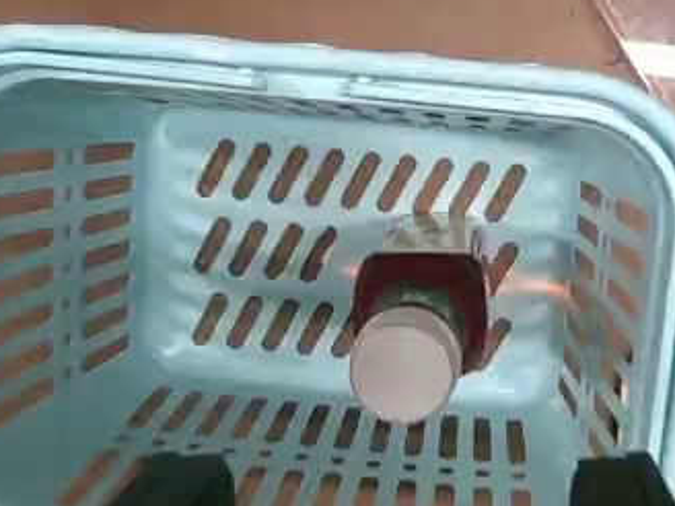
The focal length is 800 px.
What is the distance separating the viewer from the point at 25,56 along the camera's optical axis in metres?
0.32

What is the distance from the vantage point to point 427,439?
447mm

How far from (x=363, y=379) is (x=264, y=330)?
0.737 ft

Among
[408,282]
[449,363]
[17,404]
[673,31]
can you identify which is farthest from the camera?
[673,31]

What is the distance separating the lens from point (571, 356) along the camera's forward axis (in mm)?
441

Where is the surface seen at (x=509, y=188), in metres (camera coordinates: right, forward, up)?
(0.103, 0.465, 0.039)

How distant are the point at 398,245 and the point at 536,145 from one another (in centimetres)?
11.8

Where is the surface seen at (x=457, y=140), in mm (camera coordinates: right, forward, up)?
(71, 464, 66)

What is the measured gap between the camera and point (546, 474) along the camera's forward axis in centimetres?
40.6

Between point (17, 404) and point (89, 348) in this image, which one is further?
point (89, 348)

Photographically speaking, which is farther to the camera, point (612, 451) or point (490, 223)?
point (490, 223)

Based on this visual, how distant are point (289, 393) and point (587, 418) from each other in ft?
0.62

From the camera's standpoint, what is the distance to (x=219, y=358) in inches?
20.25

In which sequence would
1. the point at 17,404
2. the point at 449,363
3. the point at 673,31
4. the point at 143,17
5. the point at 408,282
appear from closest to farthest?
the point at 449,363, the point at 408,282, the point at 17,404, the point at 673,31, the point at 143,17

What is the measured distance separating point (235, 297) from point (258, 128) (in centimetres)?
10.5

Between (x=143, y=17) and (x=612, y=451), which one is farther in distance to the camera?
(x=143, y=17)

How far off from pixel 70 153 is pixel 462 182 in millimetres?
212

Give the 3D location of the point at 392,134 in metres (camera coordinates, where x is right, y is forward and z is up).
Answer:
(0.033, 0.470, 0.070)

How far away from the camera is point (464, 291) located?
0.34m

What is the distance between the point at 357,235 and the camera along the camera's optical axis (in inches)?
19.15

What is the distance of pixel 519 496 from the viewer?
1.299 ft

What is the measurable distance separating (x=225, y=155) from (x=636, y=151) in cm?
26.8

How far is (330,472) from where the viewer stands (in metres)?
0.42
